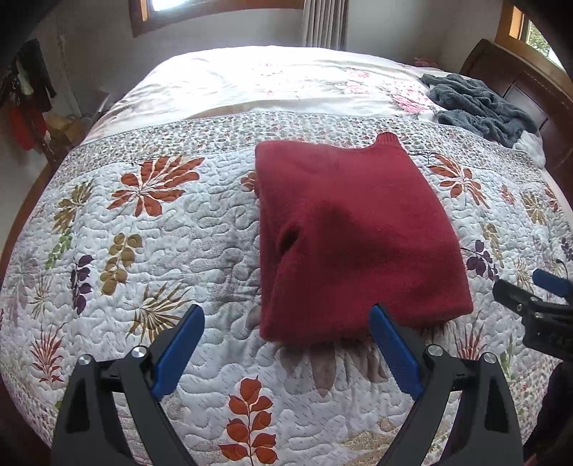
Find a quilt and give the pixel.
column 172, row 251
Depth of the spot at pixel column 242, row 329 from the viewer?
205 millimetres
